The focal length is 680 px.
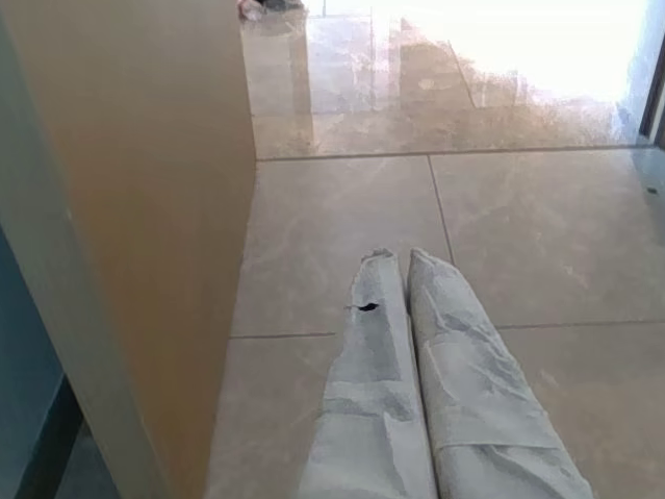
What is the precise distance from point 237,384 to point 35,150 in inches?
24.49

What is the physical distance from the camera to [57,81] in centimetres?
50.1

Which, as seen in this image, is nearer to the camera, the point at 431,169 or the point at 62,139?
the point at 62,139

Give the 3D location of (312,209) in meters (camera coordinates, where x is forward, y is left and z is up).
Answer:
(1.437, 0.044, 0.079)

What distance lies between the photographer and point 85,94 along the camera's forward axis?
55.5 centimetres

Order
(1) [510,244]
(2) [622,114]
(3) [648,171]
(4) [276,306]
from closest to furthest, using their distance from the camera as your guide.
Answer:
(4) [276,306]
(1) [510,244]
(3) [648,171]
(2) [622,114]

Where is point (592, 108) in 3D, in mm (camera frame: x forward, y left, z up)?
(1796, -676, 362)

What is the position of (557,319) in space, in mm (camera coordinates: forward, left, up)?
(1131, -376, -119)

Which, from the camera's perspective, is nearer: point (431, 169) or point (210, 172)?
point (210, 172)

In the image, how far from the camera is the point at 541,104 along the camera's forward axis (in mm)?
1831

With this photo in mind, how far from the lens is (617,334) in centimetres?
109.6

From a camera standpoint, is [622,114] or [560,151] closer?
[560,151]

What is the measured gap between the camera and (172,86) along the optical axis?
0.84 meters

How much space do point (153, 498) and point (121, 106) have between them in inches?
16.03

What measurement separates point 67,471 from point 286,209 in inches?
27.84

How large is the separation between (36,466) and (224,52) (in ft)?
2.46

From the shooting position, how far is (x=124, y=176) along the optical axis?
635 millimetres

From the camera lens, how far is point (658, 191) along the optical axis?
57.35 inches

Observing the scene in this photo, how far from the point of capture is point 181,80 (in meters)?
0.88

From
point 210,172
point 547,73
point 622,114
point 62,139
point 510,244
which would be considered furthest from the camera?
point 547,73

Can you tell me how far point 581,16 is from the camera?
2413 millimetres

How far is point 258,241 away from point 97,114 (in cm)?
78.5

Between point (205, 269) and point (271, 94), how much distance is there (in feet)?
3.53
